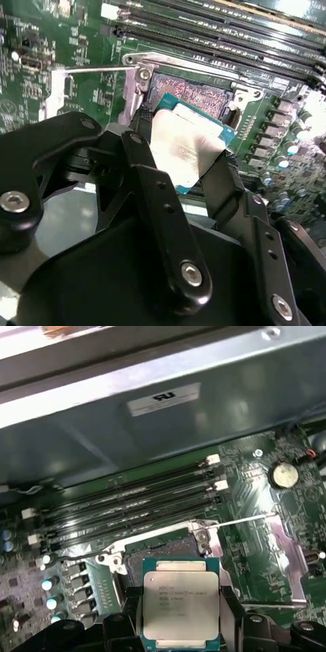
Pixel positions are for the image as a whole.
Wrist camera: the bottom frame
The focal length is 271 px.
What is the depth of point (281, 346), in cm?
7.4
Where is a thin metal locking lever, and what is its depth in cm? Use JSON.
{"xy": [246, 520], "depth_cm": 21.7}
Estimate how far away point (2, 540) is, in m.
0.219
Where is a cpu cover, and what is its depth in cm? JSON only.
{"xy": [287, 549], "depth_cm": 16.7}
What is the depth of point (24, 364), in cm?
7.2
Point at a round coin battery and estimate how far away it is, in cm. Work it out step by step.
Location: (282, 473)
Edges: (267, 475), (299, 475)
Size in the image = 299 - 267 = 32 px
Physical size ≈ 2.4 cm
Depth = focal length · physical size / size in the image = 271 · 2.4 / 32 = 20.3 cm
